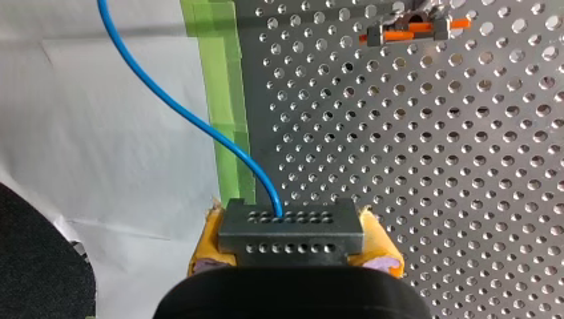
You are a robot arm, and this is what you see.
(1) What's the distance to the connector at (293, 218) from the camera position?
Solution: 12.0 centimetres
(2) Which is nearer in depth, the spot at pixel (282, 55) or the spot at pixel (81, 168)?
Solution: The spot at pixel (282, 55)
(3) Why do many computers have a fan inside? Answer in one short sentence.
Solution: A fan moves air through the computer to keep its parts from overheating.
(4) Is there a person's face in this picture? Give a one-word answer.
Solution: No
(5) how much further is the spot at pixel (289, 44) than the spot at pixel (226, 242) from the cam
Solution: 22.0 centimetres
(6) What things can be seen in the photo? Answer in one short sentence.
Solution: There is a blue cable, a perforated metal surface, green tape, a white sheet, an orange item with grey parts, and a dark grey gripper with yellowish padding.
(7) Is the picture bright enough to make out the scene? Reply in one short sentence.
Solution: Yes, the scene is lit well enough to see clearly, though the black areas at the edges show little detail.
